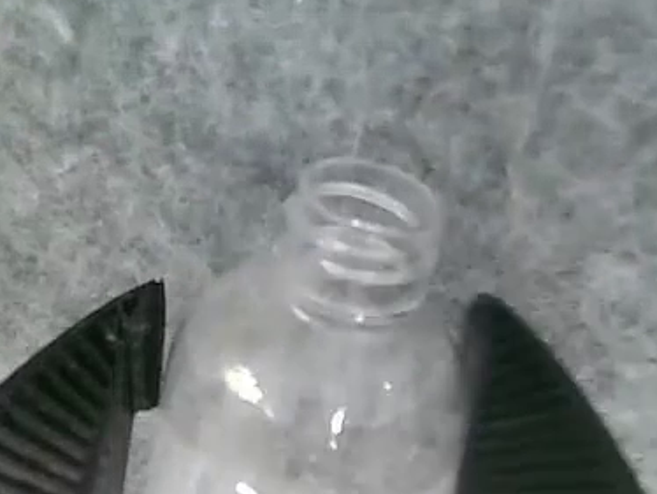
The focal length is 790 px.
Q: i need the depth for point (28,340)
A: about 14.1 cm
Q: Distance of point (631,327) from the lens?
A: about 13.1 cm
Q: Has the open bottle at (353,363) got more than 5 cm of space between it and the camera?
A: yes
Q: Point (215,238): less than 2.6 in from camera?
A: no
